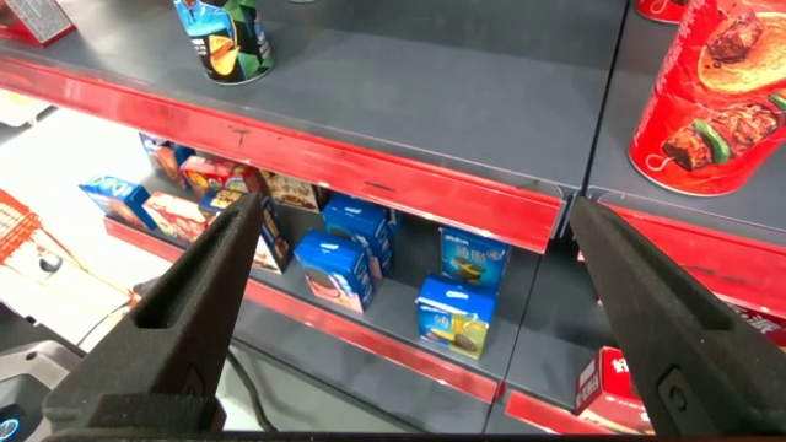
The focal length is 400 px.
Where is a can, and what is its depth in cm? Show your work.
Location: (222, 22)
Edges: (194, 46), (261, 24)
Apparent size = sqrt((261 - 194)**2 + (46 - 24)**2) = 71 px
Physical size ~ 6.0 cm
Depth = focal length * physical size / apparent size = 400 * 6.0 / 71 = 33.8 cm
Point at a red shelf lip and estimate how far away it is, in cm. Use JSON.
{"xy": [455, 376], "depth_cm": 61.9}
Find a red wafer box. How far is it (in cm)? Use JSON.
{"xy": [609, 405], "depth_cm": 47.3}
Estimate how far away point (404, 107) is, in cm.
32.3
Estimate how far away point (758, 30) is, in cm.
17.3
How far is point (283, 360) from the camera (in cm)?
104.2
